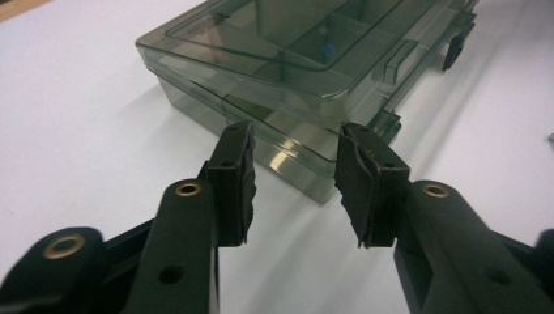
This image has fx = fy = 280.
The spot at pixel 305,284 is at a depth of 0.126 metres.
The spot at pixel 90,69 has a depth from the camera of 0.224 metres.
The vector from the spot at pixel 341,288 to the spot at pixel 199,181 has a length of 0.085 metres.
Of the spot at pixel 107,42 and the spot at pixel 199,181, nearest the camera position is the spot at pixel 199,181.
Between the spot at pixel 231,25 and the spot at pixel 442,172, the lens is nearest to the spot at pixel 442,172.
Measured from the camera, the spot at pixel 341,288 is 0.124 metres away.
